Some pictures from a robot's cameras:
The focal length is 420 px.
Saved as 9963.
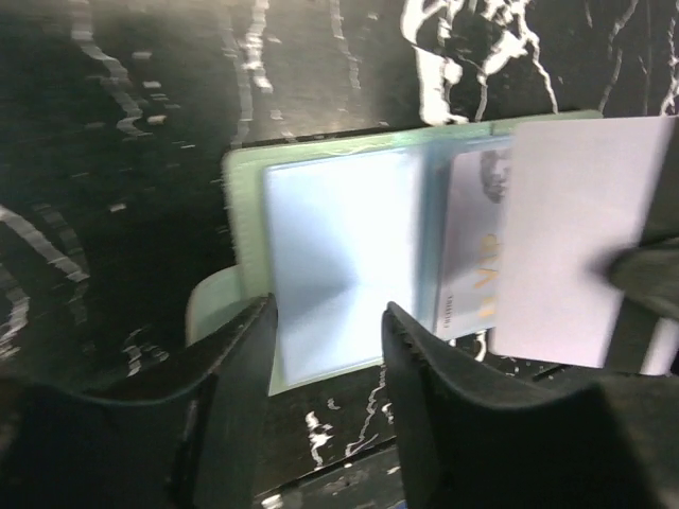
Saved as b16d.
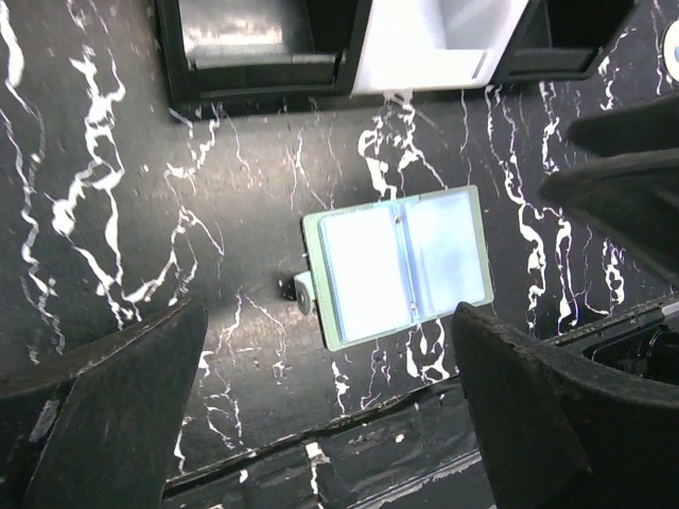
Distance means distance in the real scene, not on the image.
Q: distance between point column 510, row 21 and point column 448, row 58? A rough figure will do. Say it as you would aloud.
Two inches
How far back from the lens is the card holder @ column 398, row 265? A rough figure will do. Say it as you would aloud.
Thirteen inches
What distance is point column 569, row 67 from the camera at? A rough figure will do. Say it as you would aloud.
Fourteen inches
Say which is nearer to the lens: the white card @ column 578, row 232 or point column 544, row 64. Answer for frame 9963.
The white card @ column 578, row 232
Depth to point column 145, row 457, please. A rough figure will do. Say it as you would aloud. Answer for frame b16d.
Four inches
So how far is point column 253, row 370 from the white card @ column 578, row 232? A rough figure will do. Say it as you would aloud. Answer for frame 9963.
Four inches
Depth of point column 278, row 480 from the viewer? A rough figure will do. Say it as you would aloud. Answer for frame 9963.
Eight inches
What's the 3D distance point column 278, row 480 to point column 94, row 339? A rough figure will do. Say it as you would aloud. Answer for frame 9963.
Five inches
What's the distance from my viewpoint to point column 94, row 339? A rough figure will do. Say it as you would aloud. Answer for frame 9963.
Six inches
